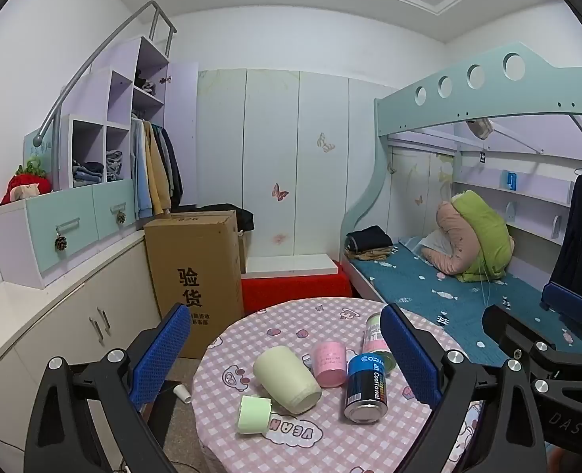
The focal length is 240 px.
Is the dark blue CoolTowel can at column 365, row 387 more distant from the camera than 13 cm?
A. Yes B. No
A.
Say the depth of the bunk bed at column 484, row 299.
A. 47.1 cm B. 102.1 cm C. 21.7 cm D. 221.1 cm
B.
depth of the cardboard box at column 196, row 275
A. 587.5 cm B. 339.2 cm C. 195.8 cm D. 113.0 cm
D.
